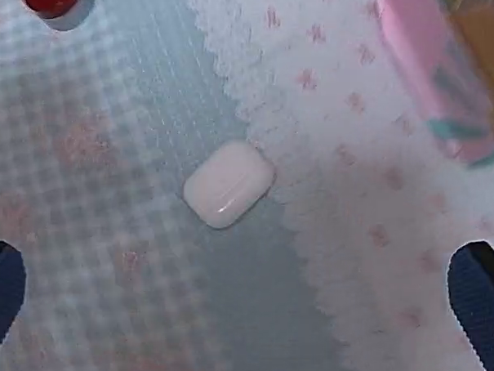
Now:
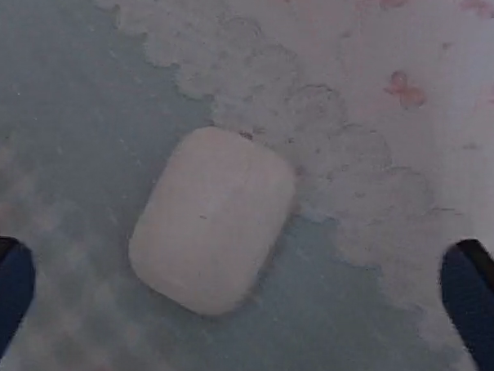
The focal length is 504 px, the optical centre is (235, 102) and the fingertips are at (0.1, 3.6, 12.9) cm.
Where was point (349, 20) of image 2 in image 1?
[331, 110]
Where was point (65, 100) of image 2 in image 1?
[173, 97]
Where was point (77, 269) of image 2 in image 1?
[152, 186]
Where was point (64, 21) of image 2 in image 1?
[184, 51]
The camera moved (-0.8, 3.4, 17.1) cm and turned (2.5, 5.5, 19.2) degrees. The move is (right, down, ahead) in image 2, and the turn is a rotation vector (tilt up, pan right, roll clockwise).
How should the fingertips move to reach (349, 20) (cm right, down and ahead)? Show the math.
Match in image 1: (331, 110)
Lens distortion: small
With the camera's turn undone = (331, 110) rotated by (-2.5, -5.5, -19.2) degrees = (283, 108)
Disparity in y = 108 - 20 = 88 px
Pixels from centre = 108 - 102 = 6 px
Depth = (focal length * move down - pixels from centre * move ahead) / disparity = (504 * 3.4 - 6 * 17.1) / 88 = (1713.6 - 102.6) / 88 = 1611 / 88 = 18.3 cm
Right of the camera ~ 4.3 cm
Down from the camera ~ -3.0 cm
From the fingertips = (right, down, depth) - fingertips = (4.3, -3.0, 18.3) - (0.1, 3.6, 12.9) = (4.2, -6.6, 5.4) cm
Between the fingers? no
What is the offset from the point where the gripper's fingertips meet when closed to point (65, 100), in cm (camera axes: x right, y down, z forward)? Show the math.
Match in image 1: (173, 97)
Lens distortion: too large to triangulate
Estimated depth ~ 19.6 cm
Right of the camera ~ -6.9 cm
Down from the camera ~ -0.1 cm
From the fingertips = (right, down, depth) - fingertips = (-6.9, -0.1, 19.6) - (0.1, 3.6, 12.9) = (-7.0, -3.7, 6.7) cm
Between the fingers? no
